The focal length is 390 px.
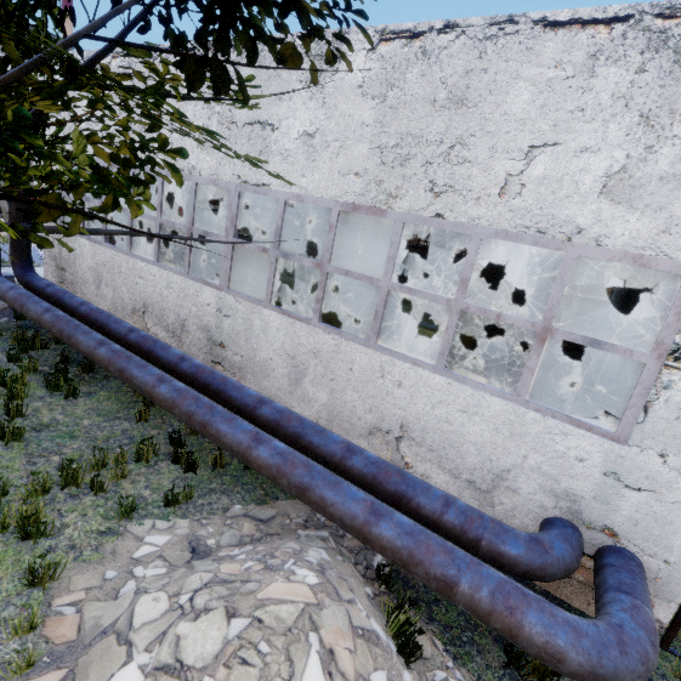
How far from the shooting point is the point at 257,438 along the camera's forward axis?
6366 millimetres

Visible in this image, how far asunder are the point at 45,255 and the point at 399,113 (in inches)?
538

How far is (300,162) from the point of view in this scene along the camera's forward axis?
7.33 metres

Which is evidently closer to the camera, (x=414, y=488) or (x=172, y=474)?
(x=414, y=488)

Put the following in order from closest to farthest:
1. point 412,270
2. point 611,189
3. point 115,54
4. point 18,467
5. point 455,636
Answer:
point 611,189 → point 455,636 → point 18,467 → point 115,54 → point 412,270

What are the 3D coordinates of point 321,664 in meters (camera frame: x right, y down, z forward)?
(-0.19, 3.06, 3.83)

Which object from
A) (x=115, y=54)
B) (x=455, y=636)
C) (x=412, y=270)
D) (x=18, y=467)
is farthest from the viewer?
(x=412, y=270)

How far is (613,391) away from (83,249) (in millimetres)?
18358

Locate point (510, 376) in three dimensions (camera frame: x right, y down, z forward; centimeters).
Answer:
(664, 139, 1565)

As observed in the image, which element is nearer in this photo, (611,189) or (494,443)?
(611,189)

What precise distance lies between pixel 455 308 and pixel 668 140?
3.24 meters

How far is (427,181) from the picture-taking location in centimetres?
620

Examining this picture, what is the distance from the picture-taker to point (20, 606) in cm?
453

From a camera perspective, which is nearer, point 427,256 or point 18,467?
point 18,467

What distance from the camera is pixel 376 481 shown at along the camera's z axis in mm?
6270

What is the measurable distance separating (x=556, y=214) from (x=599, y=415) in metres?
7.21

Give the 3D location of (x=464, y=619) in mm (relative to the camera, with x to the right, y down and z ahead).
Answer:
(1697, 3847, 5655)

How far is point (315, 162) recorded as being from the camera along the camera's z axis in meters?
7.17

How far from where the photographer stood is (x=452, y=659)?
16.8ft

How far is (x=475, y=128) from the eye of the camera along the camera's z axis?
571 centimetres

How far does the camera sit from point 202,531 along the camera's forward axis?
6011 mm

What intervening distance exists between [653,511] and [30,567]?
793cm

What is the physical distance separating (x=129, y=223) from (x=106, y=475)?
7.19m
